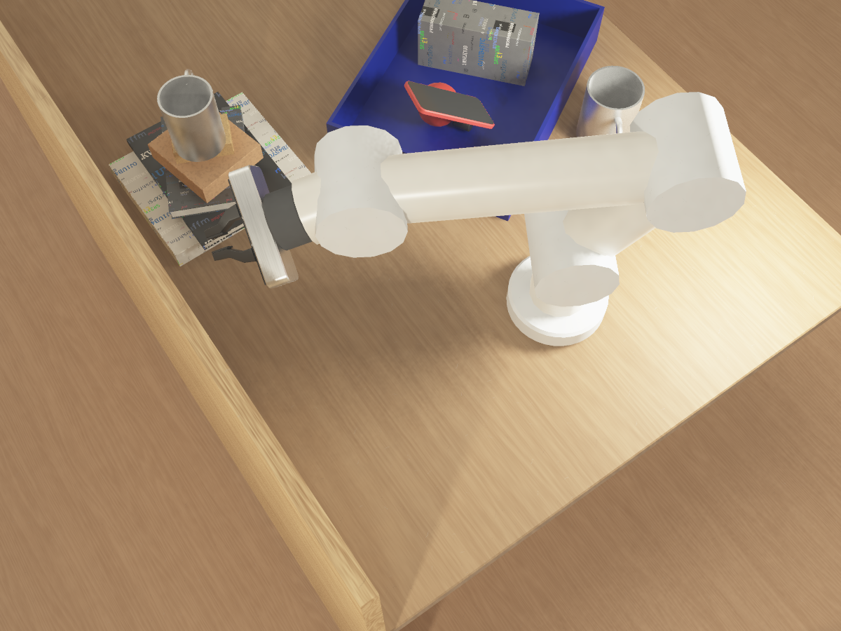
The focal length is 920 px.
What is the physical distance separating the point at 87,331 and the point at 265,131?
1.01 m

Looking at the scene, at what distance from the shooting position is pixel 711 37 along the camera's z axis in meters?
2.65

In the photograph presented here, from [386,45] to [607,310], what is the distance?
0.56 metres

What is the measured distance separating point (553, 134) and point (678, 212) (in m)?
0.48

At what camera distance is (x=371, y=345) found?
129.2cm

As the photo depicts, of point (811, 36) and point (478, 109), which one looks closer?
point (478, 109)

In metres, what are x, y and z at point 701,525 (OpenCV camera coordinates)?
(0.608, 0.453, 1.993)

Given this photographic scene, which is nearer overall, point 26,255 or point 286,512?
point 286,512

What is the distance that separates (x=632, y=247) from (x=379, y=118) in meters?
0.45

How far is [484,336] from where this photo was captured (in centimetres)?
129.9

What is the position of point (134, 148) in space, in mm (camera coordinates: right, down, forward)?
(-432, -253, 1397)

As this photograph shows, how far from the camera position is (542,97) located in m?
1.50

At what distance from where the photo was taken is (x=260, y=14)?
1585 millimetres

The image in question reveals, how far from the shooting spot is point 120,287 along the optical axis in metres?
2.26

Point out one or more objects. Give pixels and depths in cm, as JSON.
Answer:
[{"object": "phone", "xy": [448, 105], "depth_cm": 136.6}]

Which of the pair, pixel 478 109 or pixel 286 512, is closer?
pixel 286 512

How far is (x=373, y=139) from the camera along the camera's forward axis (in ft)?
3.54

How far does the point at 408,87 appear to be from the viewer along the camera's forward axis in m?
1.34
